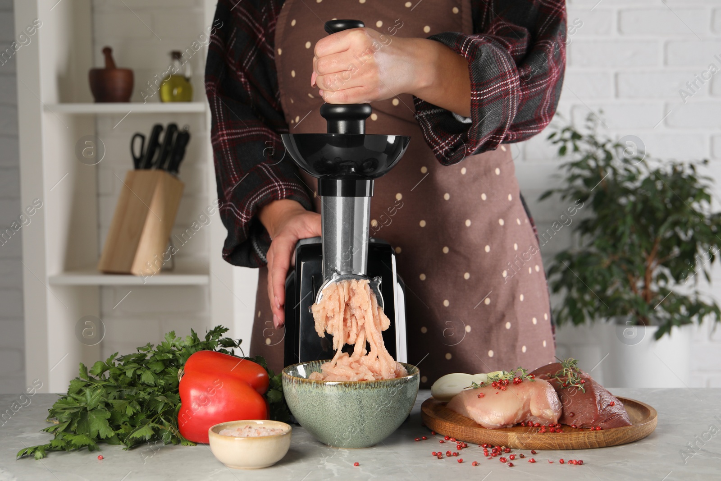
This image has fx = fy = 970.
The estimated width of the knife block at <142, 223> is 132 millimeters.
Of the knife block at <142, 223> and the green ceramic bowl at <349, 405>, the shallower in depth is the green ceramic bowl.
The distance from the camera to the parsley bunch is 1050 millimeters.
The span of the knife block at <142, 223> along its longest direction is 248 millimeters.
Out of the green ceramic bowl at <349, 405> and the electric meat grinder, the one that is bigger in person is the electric meat grinder.
